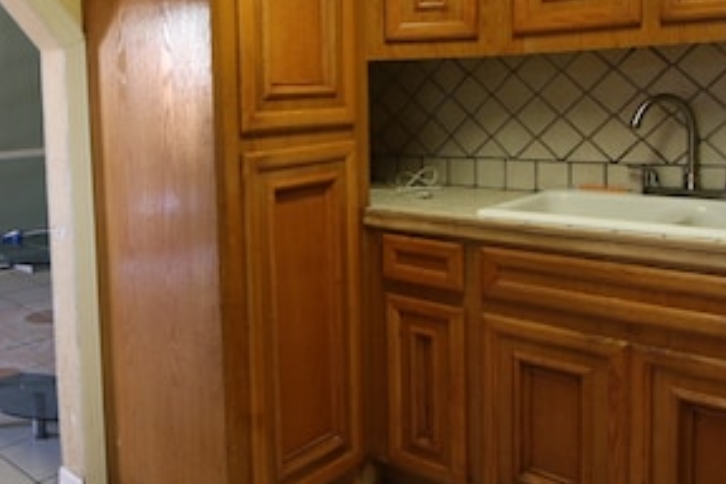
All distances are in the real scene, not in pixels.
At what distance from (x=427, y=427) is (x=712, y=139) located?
3.83 ft

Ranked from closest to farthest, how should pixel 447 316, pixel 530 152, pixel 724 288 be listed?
pixel 724 288 < pixel 447 316 < pixel 530 152

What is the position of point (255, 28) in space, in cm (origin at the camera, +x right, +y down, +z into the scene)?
(-28, -55, 185)

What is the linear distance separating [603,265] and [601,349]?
21 centimetres

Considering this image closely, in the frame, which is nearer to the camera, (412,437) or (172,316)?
(172,316)

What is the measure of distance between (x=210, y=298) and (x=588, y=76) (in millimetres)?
1408

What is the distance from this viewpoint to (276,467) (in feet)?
6.89

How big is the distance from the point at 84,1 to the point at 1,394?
169cm

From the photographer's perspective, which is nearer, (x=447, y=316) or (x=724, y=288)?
(x=724, y=288)

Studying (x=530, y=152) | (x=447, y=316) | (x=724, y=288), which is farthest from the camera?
(x=530, y=152)

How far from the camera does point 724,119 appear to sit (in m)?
2.32

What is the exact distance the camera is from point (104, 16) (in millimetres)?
1994

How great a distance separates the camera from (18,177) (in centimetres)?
529

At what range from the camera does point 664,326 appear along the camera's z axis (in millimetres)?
1909

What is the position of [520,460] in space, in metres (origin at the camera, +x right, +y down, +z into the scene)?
(0.40, 0.57, 2.19)

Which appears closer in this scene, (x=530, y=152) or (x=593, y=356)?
(x=593, y=356)

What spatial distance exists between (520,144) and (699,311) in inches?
36.7

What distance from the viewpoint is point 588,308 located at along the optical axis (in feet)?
6.54

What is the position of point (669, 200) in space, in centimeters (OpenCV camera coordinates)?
(85, -13, 233)

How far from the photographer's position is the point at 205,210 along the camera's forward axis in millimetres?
1858

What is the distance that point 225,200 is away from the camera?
1.84 meters

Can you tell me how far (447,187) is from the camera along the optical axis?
2732mm

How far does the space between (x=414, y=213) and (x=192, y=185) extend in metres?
0.67
